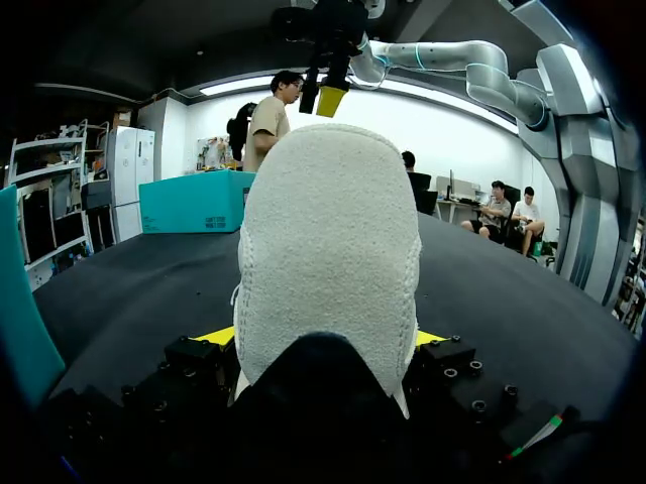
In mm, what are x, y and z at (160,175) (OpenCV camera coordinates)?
(-2457, -1091, 2455)

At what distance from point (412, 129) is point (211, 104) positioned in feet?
11.340

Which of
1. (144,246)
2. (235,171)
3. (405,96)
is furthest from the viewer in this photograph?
(405,96)

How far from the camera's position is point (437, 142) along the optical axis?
2.876 metres

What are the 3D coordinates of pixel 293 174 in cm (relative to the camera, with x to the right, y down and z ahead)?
(-0.9, -2.3, 6.6)

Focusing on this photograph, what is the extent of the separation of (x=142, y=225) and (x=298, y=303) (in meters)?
0.609

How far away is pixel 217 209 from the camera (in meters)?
0.425

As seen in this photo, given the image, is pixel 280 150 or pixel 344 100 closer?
pixel 280 150

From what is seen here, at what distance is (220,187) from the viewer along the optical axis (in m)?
0.411

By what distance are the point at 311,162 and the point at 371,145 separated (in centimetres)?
2.3

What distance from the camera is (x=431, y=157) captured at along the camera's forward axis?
294.7 centimetres

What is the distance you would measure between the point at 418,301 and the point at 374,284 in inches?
6.07

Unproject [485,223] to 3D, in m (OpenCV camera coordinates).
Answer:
(2.138, -0.310, 2.174)

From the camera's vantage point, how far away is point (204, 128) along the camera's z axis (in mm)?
2868

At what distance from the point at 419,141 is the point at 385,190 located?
364.1 cm

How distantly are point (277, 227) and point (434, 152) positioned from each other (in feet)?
12.336

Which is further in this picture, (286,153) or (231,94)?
(231,94)

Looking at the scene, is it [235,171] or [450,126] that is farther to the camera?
[450,126]

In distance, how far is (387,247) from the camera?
64mm

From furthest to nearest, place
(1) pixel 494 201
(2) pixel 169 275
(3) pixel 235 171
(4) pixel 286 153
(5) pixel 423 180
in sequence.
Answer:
(1) pixel 494 201 → (5) pixel 423 180 → (3) pixel 235 171 → (2) pixel 169 275 → (4) pixel 286 153

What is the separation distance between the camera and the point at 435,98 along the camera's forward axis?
244.9 cm

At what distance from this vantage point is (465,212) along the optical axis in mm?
2779

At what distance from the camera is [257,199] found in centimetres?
6.8
